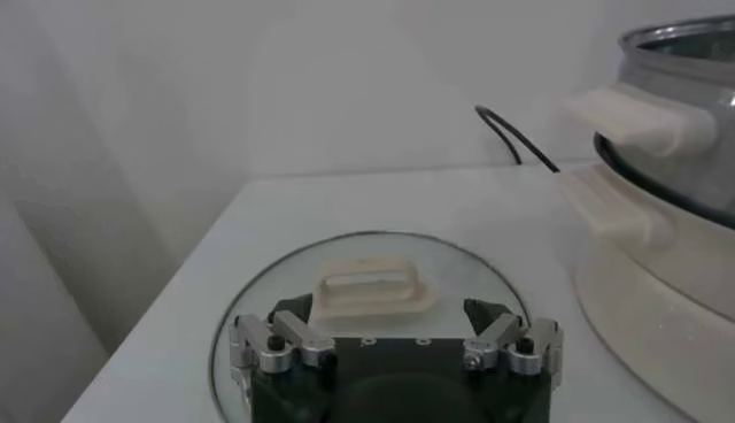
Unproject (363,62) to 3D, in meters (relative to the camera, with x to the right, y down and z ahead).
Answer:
(-0.008, -0.213, 0.534)

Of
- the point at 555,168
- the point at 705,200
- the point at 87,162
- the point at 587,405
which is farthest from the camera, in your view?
the point at 87,162

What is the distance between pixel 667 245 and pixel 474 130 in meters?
0.383

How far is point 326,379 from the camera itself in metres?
0.136

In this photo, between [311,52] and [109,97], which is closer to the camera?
[311,52]

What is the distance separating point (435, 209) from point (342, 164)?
0.622ft

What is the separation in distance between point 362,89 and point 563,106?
351 millimetres

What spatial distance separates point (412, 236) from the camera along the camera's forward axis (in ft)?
1.444

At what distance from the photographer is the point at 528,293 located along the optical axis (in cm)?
35.6

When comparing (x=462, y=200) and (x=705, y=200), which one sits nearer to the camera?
(x=705, y=200)

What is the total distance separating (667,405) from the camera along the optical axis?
0.252m

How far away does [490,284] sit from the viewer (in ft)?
1.205

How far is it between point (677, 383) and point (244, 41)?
585 millimetres

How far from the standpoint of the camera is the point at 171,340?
0.348 m

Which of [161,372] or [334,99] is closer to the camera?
[161,372]

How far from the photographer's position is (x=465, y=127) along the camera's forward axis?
57.7cm

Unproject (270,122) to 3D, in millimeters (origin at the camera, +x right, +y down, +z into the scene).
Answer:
(-153, -140, 583)

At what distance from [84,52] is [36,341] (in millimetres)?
426

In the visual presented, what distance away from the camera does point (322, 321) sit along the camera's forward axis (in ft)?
1.036

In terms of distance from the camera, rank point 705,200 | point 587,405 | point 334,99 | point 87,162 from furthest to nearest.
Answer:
point 87,162 > point 334,99 > point 587,405 > point 705,200

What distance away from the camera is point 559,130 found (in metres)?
0.577

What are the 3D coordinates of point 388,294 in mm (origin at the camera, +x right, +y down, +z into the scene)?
(15, 65, 303)

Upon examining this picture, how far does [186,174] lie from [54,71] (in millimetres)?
228
